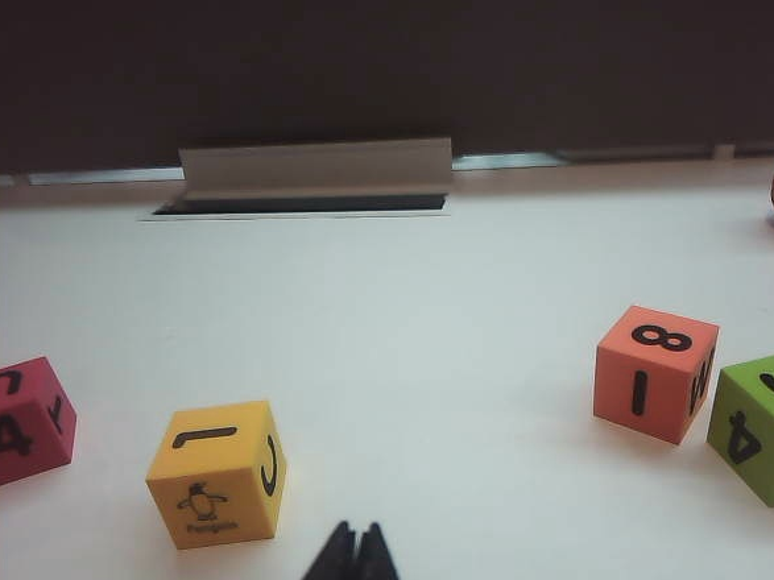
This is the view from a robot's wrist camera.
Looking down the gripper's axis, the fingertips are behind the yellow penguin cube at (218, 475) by one hundred thirty-seven millimetres.
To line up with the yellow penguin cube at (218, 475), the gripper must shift left.
